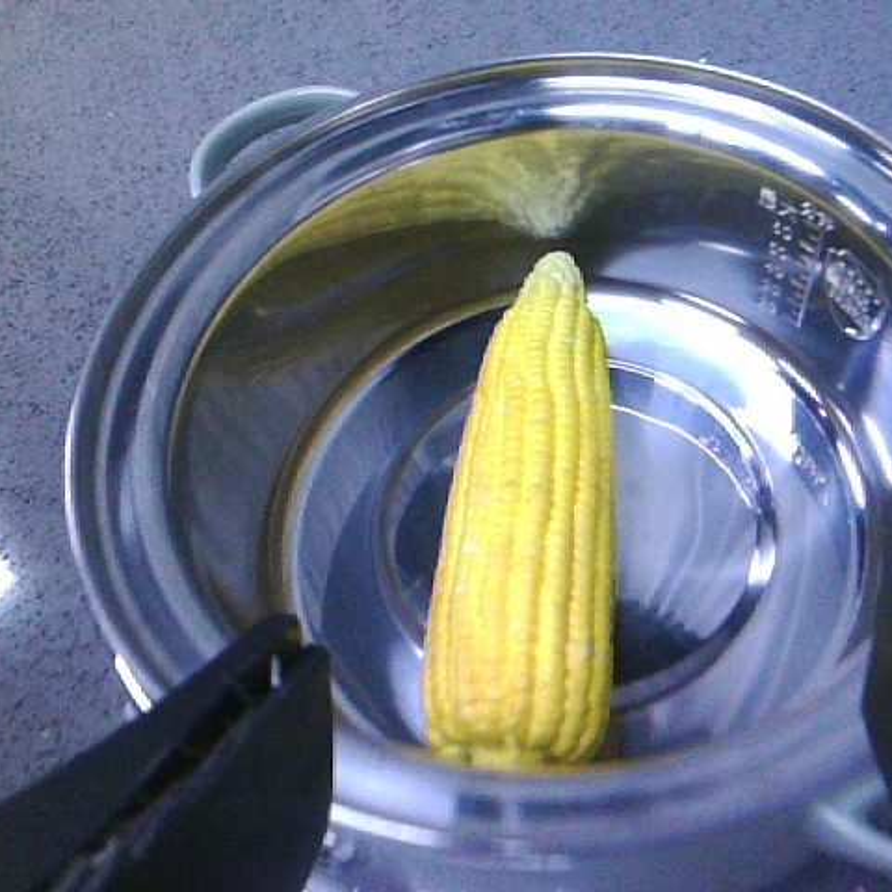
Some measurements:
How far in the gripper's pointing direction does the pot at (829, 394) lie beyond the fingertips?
182 mm
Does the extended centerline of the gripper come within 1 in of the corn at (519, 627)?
no
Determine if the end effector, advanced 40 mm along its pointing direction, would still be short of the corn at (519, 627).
yes
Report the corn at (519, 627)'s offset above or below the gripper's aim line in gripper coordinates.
down by 48 mm
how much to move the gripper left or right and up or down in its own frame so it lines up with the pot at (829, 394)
right by 78 mm, down by 24 mm
